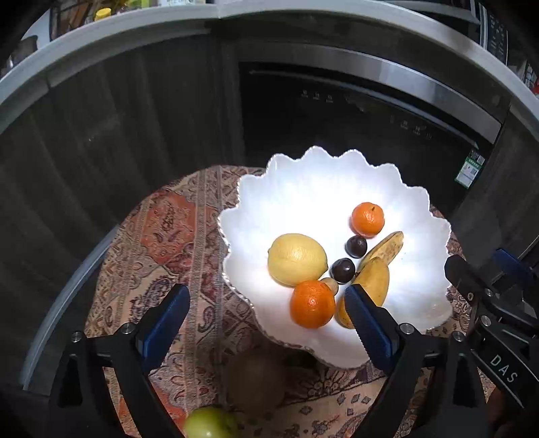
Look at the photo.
Input: If the lemon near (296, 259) stays put, does the scalloped white bowl near (309, 195) need a nudge closer to the camera or farther from the camera to meet it?
Output: closer
Input: To get the scalloped white bowl near (309, 195) over to the patterned cloth near (167, 242), would it have to go right or left in the image?
Output: left
Input: To put the lemon where the patterned cloth near (167, 242) is, should it go right or left in the photo?
Output: left
Input: With the gripper fingers opening to 10cm, is the lemon narrow enough to fit between them? True or false?
Output: true
